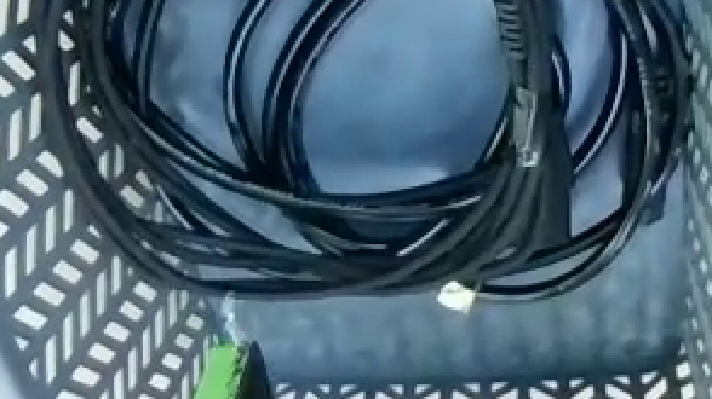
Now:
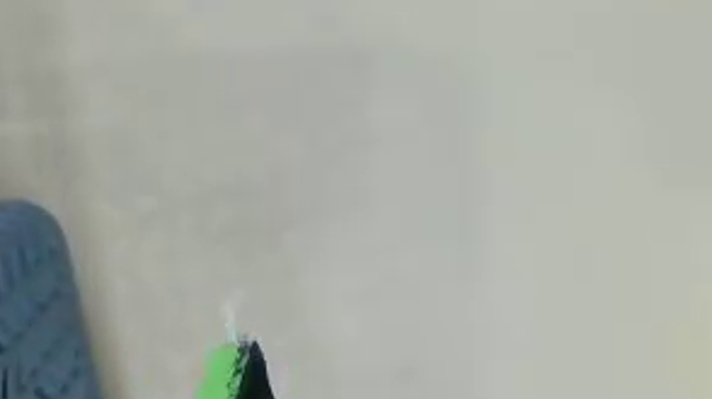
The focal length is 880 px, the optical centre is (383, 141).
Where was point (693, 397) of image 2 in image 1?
out of view
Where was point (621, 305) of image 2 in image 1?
out of view
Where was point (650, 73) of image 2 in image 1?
out of view
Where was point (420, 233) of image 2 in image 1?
out of view
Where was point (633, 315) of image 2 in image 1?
out of view
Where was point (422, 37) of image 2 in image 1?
out of view
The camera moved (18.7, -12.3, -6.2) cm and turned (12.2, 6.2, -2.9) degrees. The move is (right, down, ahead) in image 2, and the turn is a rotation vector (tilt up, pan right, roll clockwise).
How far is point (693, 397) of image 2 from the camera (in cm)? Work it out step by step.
Match in image 1: out of view, so can't triangulate
Depth by eye ≈ 32.4 cm
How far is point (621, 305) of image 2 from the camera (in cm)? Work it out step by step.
Match in image 1: out of view, so can't triangulate
Depth by eye ≈ 31.7 cm
